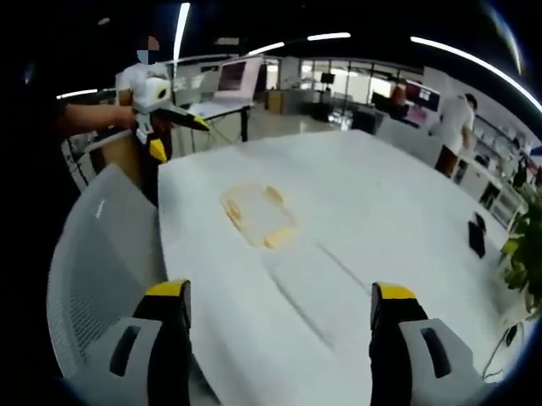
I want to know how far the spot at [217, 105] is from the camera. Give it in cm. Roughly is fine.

Depth: 71 cm.

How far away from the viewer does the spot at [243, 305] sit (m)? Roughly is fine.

Roughly 0.22 m from the viewpoint.

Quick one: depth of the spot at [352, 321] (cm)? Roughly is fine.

It's 20 cm away.

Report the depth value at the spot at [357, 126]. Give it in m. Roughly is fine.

Roughly 3.81 m from the viewpoint.

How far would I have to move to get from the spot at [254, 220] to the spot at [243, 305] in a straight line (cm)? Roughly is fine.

It's about 18 cm.

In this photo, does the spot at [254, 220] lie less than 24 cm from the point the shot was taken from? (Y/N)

N

